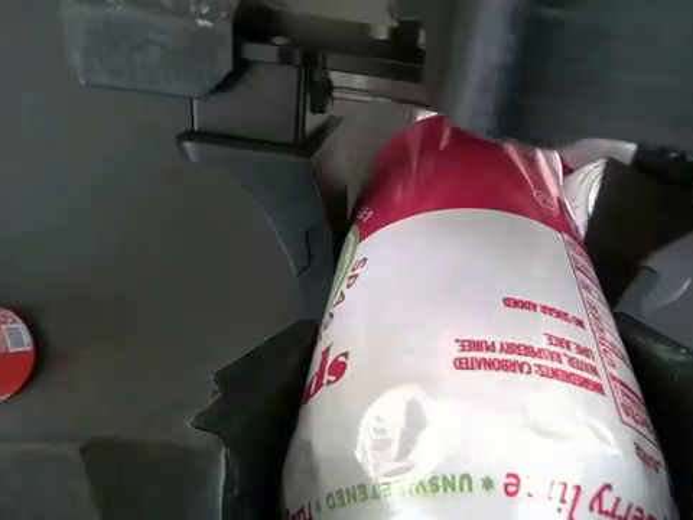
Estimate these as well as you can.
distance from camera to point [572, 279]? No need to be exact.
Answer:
Depth: 8 cm.
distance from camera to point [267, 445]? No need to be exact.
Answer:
Depth: 7 cm.
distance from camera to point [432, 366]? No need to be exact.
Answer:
Depth: 7 cm.
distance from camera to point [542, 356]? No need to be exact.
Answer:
Depth: 7 cm.
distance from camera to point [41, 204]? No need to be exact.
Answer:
Depth: 34 cm.
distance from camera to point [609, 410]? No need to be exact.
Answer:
Depth: 6 cm.
